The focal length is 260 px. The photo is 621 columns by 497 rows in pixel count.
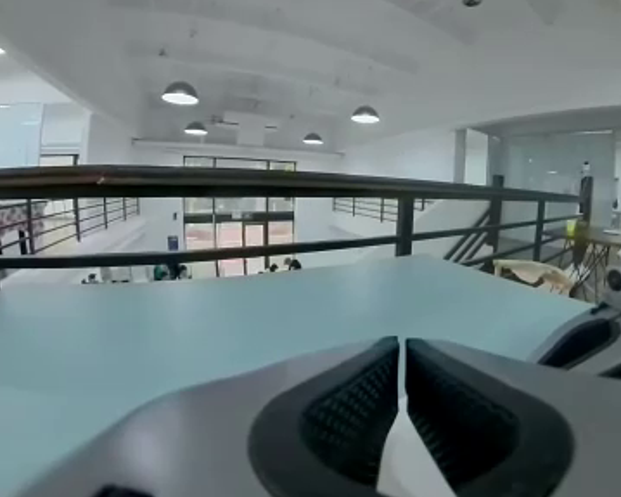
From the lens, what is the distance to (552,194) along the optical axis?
144.7 cm

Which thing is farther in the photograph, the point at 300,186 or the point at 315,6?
the point at 315,6

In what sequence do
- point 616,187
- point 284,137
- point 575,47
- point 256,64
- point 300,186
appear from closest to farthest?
point 300,186, point 575,47, point 616,187, point 256,64, point 284,137

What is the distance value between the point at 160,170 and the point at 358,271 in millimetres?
598

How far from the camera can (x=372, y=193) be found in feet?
2.930

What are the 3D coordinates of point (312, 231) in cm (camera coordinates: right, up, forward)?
(3.5, 44.0, 687.0)

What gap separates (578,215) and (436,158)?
2.873 metres

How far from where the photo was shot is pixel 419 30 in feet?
10.142

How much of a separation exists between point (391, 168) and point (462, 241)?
9.544ft

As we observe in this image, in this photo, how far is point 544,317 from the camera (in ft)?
1.195

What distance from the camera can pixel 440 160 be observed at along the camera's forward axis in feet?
14.010

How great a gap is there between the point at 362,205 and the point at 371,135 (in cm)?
180.7

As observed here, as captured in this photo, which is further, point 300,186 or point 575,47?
point 575,47

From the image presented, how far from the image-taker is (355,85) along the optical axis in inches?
207.01

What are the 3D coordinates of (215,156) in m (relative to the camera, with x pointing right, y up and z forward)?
(-2.409, 2.151, 6.379)

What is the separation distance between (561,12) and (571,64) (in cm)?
85.2

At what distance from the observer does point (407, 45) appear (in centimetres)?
360.9

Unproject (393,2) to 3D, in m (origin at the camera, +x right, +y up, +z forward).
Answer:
(0.881, 3.354, 2.533)

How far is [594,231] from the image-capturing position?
118.7 centimetres

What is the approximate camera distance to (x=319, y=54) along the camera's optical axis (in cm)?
426.8

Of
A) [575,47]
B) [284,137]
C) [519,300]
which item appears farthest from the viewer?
[284,137]

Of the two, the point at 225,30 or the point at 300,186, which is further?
the point at 225,30

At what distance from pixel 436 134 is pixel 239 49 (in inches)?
162.15
